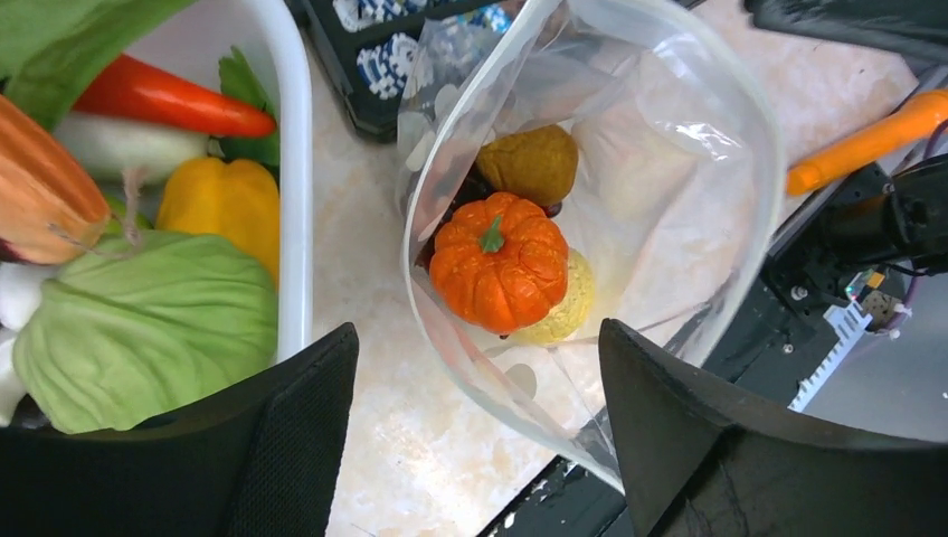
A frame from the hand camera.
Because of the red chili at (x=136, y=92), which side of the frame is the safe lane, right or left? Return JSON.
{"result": "right"}
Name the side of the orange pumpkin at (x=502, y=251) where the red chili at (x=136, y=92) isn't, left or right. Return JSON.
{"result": "right"}
